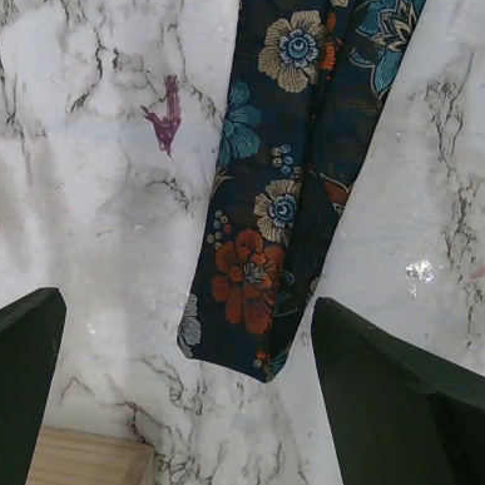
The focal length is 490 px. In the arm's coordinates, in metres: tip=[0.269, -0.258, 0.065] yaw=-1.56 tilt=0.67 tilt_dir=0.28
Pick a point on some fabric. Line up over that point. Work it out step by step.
Fabric: pixel (330, 10)
Going straight down, the gripper lands at: (194, 287)
Error right in the picture: about 0.042 m
Error up in the picture: about 0.092 m
Picture right, in the arm's axes = (cos(yaw), sin(yaw)) = (cos(-1.56), sin(-1.56)) = (0.011, -1.000)
Picture up, in the arm's axes = (-sin(yaw), cos(yaw)) = (1.000, 0.011)
Move = error right * picture right + error up * picture up = 0.042 * (0.011, -1.000) + 0.092 * (1.000, 0.011) = (0.092, -0.041) m
New position = tip + move = (0.269, -0.258) + (0.092, -0.041) = (0.361, -0.299) m
Length of the move = sqrt(0.092^2 + (-0.041)^2) = 0.101 m
Lined up before the move (within 0.02 m)? 0.101 >= 0.02, so no
